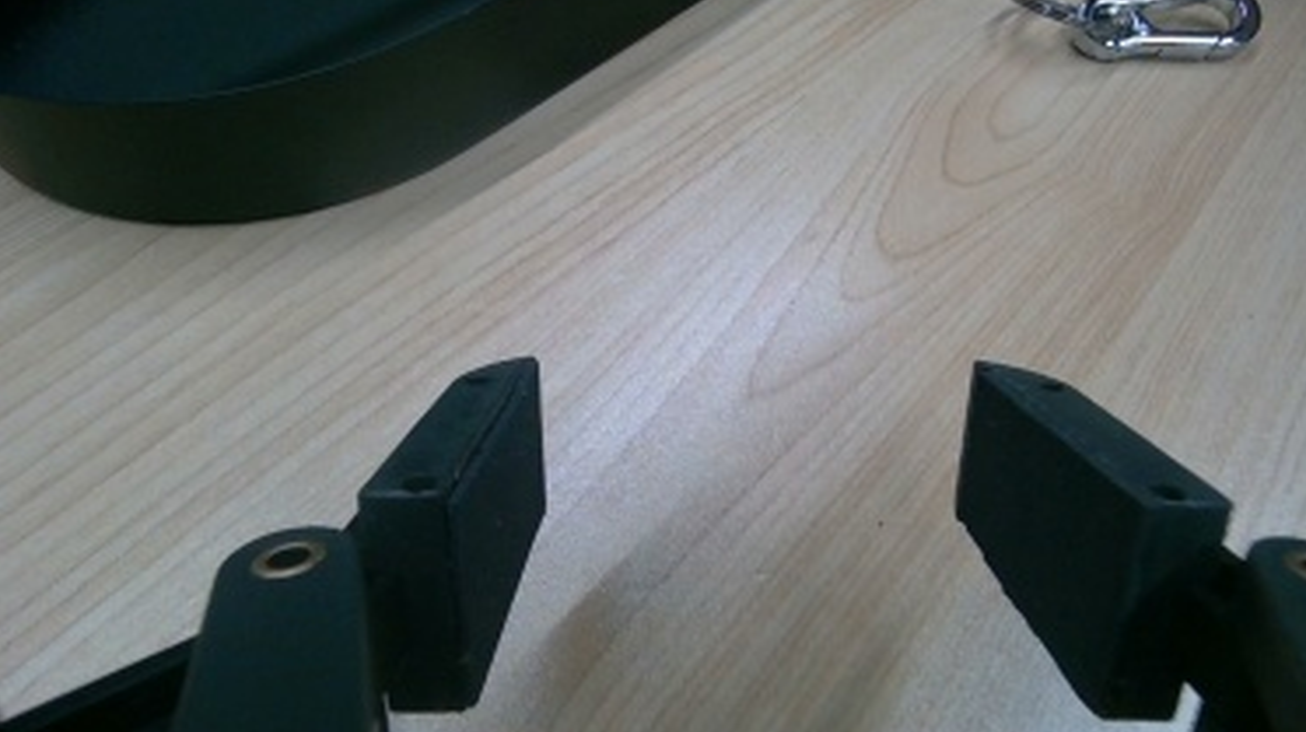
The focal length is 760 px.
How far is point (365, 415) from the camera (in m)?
0.137
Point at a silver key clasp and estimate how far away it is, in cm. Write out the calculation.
Position in the image: (1115, 36)
Endpoints: (1045, 17), (1258, 17)
Span in pixels = 1258 − 1045 = 213 px
True span ≈ 5.3 cm
Depth = focal length × true span / span in pixels = 760 × 5.3 / 213 = 18.9 cm
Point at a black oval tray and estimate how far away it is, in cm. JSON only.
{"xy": [299, 50], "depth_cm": 19.7}
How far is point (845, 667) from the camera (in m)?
0.112
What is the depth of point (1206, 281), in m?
0.154
